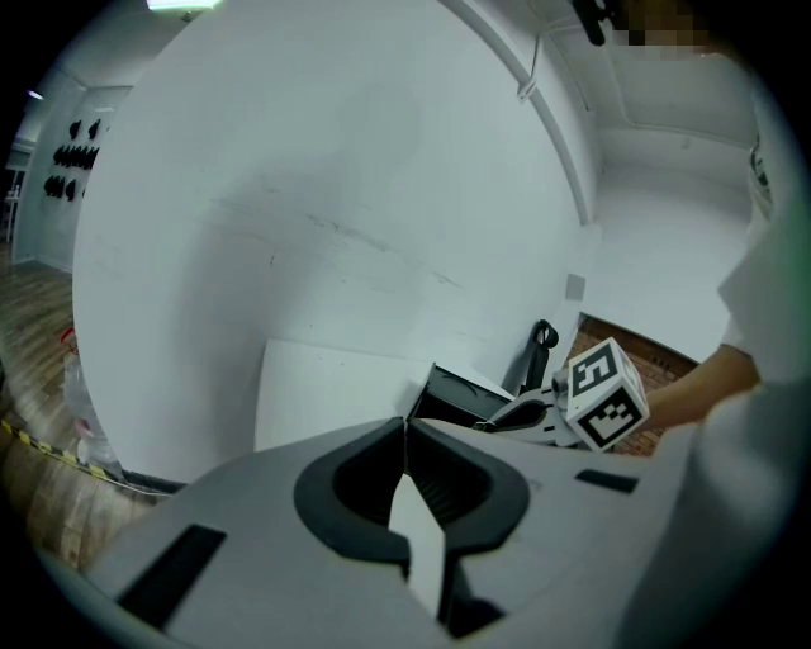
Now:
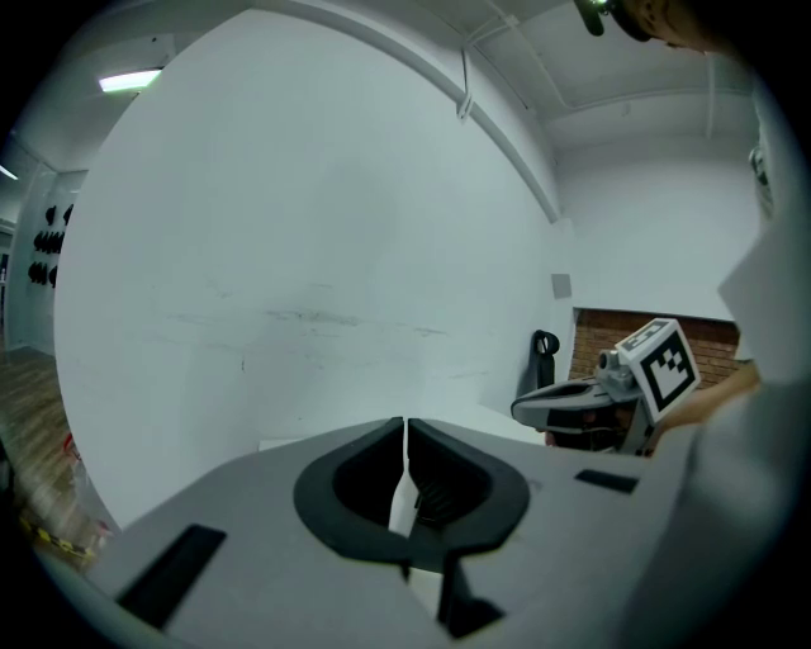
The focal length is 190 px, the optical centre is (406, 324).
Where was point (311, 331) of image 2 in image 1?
[342, 244]
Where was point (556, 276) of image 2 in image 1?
[573, 277]
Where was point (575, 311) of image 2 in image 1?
[581, 316]
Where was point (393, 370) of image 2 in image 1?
[406, 305]
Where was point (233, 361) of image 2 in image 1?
[263, 255]
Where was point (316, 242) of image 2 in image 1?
[366, 166]
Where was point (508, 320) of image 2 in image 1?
[518, 298]
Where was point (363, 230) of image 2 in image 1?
[410, 168]
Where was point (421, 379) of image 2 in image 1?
[428, 323]
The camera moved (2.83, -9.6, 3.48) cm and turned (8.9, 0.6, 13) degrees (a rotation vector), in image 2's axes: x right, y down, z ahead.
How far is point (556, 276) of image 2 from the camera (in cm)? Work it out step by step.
Same point in image 1: (573, 277)
Lens distortion: too large to triangulate
Estimated depth: about 128.7 cm
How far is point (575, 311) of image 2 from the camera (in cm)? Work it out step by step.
Same point in image 1: (581, 316)
Lens distortion: too large to triangulate
Estimated depth: about 135.7 cm
